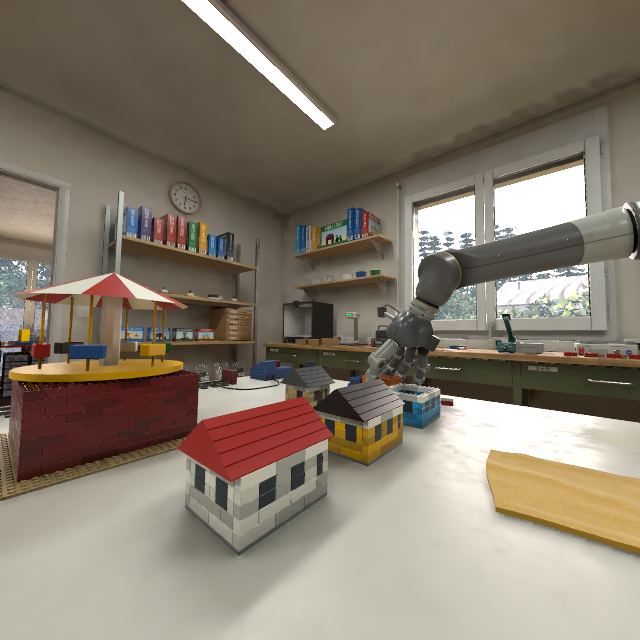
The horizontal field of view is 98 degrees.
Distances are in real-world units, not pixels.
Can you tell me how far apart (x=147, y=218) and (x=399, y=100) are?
1.998 m

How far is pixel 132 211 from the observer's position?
6.713ft

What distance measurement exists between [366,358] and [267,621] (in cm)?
204.1

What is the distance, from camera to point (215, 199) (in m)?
2.954

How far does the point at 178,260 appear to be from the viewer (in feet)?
8.382

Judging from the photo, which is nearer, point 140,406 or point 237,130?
point 140,406

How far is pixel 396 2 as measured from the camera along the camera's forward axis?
4.357ft

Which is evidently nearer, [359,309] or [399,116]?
[399,116]

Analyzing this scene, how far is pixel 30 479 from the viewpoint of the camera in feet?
0.896

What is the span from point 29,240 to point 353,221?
5891 mm

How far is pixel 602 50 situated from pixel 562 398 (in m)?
2.030

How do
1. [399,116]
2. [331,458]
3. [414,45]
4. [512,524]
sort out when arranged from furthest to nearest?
[399,116]
[414,45]
[331,458]
[512,524]

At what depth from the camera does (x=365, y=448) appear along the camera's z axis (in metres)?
0.320

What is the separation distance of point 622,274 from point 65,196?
12.383 feet

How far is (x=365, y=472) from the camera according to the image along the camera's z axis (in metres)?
0.303

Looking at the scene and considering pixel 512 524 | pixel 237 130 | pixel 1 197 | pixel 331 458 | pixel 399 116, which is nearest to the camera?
pixel 512 524

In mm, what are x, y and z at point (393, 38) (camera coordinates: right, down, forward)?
(393, -1507, 1489)

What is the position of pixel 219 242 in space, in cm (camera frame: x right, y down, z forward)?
(-93.2, -71.8, 257.9)

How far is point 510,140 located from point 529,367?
1.739 metres

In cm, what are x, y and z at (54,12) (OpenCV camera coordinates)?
(-132.7, -153.7, 139.1)

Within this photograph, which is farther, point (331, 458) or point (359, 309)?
point (359, 309)

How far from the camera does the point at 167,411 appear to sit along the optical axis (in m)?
0.371

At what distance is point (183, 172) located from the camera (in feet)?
8.863
